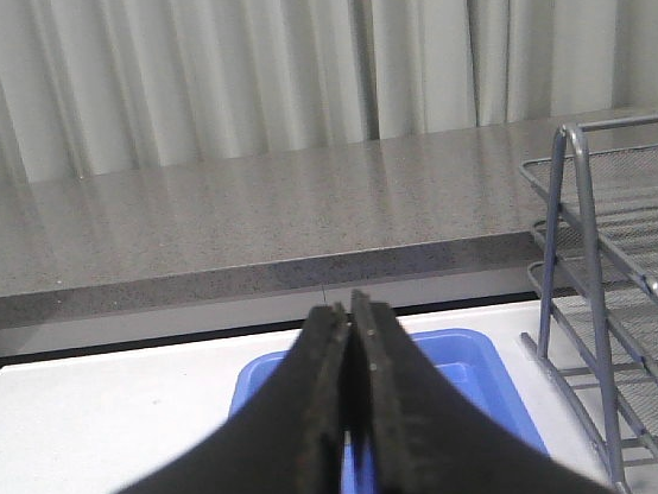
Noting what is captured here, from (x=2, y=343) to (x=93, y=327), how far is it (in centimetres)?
11.9

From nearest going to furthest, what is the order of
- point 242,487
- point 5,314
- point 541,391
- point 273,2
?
point 242,487 < point 541,391 < point 5,314 < point 273,2

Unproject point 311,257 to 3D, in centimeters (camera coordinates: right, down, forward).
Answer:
(-2.1, 1.2, 71.2)

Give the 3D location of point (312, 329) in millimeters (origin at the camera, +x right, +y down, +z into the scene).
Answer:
(-3, 15, 110)

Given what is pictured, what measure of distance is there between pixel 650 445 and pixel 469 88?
37.00 inches

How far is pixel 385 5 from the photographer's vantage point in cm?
113.9

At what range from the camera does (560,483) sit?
0.065 metres

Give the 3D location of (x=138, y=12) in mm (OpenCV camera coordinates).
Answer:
(-384, -473, 1166)

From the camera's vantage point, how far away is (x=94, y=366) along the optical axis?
0.734m

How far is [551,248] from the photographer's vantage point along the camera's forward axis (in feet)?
1.698

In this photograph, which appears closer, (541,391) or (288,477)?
(288,477)

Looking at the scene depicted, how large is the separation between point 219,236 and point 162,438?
12.16 inches

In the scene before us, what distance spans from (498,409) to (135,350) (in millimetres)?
453

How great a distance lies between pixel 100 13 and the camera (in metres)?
1.212

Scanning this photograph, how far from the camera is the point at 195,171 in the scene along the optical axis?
120.7 centimetres

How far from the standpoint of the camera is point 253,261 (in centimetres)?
72.1

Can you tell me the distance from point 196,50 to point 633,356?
3.482 feet

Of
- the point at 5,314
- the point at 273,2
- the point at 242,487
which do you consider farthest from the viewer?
the point at 273,2

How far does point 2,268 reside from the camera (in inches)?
32.42

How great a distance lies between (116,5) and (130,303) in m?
0.745

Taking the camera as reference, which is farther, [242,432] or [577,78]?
[577,78]

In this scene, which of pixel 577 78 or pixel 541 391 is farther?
pixel 577 78

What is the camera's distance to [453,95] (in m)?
1.206
